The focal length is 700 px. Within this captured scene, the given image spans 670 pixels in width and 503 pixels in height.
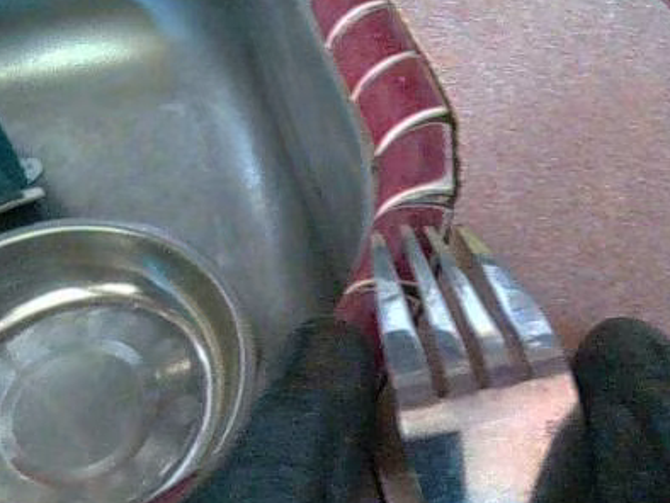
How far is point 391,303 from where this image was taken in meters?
0.105

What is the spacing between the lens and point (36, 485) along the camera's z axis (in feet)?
0.834

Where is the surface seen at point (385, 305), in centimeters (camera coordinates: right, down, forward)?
(0.8, 0.8, 10.5)

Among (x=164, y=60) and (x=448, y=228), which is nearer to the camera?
(x=448, y=228)

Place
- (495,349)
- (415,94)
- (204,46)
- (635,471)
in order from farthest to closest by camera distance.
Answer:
(204,46), (415,94), (495,349), (635,471)

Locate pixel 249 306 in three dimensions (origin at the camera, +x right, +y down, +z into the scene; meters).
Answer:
(-0.035, 0.023, 0.291)

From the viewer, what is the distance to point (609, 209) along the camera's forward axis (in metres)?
0.121

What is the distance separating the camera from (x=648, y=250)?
115 mm

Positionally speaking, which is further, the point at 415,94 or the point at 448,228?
the point at 415,94

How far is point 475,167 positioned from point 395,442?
0.189ft

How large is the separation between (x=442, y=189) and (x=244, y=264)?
0.184 meters

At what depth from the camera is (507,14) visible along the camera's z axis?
15.6 cm

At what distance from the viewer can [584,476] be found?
84 millimetres

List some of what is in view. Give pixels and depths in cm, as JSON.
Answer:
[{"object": "steel bowl", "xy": [60, 391], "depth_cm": 26.9}, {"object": "steel fork", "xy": [458, 391], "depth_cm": 9.1}]

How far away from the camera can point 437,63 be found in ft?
0.485

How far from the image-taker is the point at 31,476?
0.256 meters

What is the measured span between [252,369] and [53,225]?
0.331 feet
